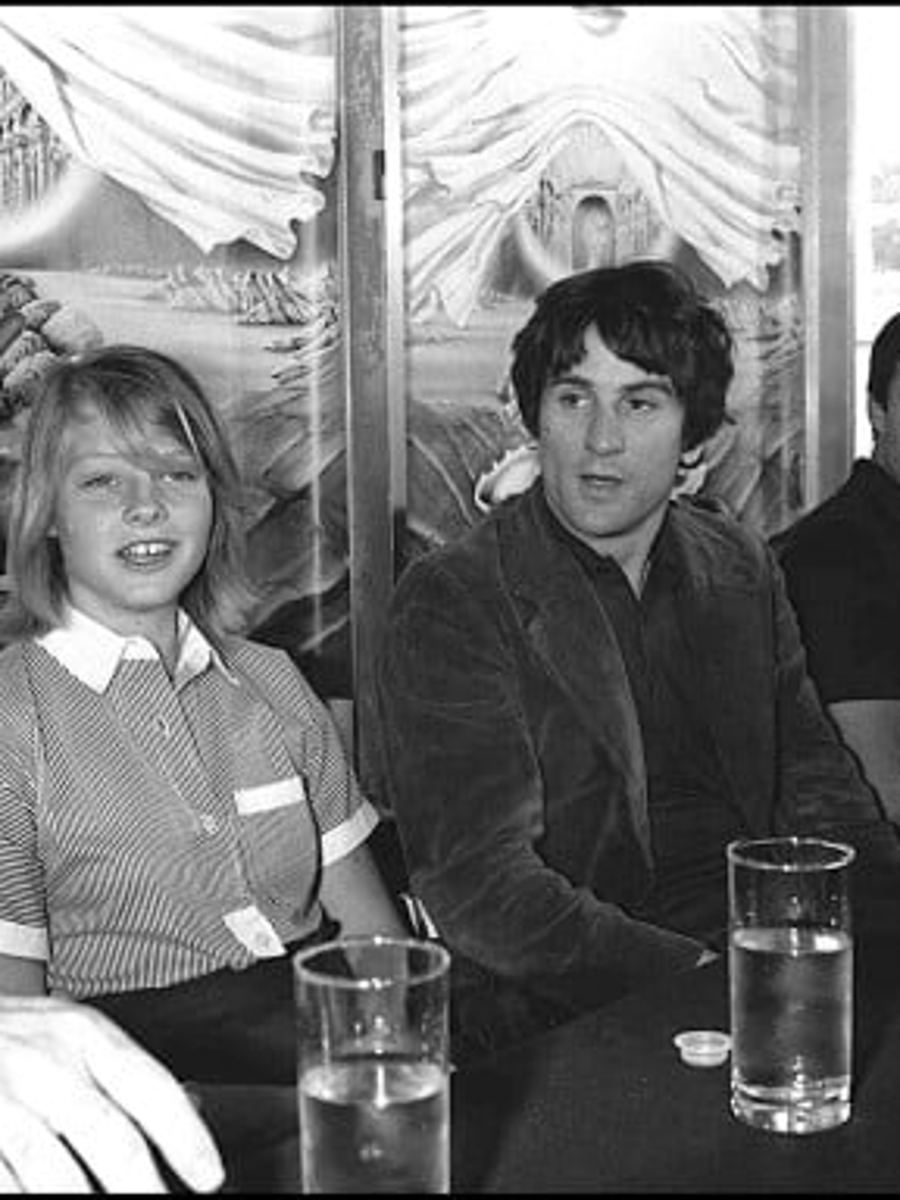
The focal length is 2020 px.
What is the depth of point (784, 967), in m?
1.253
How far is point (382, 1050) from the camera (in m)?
1.073
